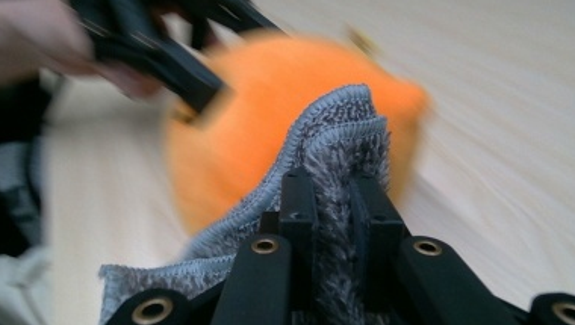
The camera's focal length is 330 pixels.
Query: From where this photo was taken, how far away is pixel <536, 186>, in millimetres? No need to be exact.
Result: 198 mm
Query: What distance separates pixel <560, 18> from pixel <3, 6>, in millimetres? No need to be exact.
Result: 503 mm
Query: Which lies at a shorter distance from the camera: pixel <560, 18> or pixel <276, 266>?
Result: pixel <276, 266>
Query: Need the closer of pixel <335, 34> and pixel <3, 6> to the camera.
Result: pixel <3, 6>
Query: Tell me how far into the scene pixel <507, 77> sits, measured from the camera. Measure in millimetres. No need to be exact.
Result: 283 mm
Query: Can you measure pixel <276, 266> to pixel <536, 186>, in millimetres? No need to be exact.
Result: 206 mm
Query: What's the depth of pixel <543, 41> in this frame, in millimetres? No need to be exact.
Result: 319 mm
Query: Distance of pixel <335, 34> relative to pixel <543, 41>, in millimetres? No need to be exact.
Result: 210 mm
